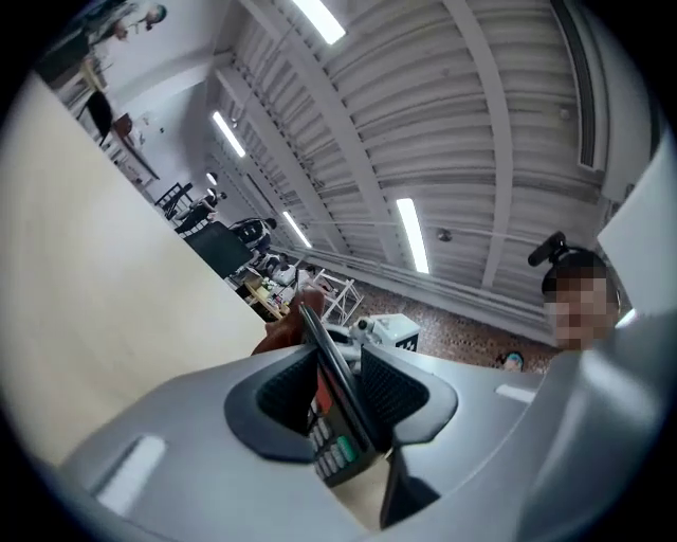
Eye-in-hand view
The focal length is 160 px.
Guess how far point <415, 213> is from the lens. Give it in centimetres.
167.1 centimetres.

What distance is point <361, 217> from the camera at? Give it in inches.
129.3 inches.

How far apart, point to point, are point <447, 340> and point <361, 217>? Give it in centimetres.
284.9 centimetres.

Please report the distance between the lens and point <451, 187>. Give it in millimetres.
1673 millimetres.

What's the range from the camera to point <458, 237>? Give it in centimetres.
210.8 centimetres.

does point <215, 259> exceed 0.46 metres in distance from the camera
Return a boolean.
True

